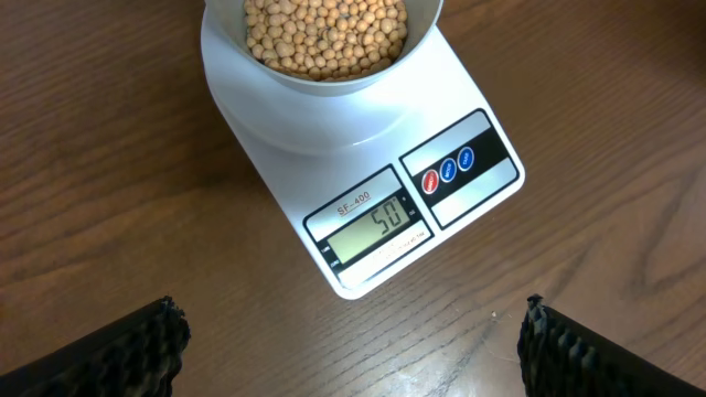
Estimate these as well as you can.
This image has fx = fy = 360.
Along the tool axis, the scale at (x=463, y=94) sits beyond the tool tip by 17 cm.
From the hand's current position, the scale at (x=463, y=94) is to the right.
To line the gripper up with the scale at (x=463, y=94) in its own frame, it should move 7 cm to the right and 3 cm up.
